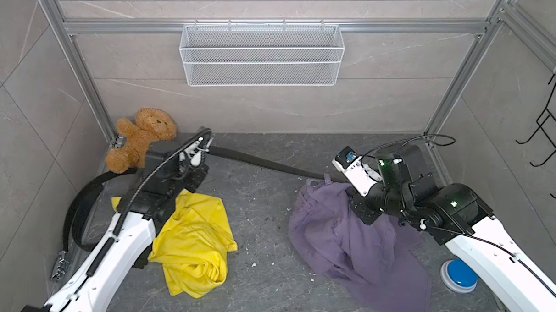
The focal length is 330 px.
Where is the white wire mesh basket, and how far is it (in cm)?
(238, 49), 99.1 cm
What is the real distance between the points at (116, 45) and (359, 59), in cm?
73.9
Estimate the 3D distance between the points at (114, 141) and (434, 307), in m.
1.146
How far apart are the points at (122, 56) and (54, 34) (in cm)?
18.0
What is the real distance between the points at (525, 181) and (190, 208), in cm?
89.9
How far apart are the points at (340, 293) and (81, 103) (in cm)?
97.0
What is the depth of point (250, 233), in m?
0.978
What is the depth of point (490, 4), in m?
0.907
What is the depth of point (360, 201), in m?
0.631
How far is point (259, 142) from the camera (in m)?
1.219
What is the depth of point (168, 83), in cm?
108.8
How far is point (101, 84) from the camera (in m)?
1.104
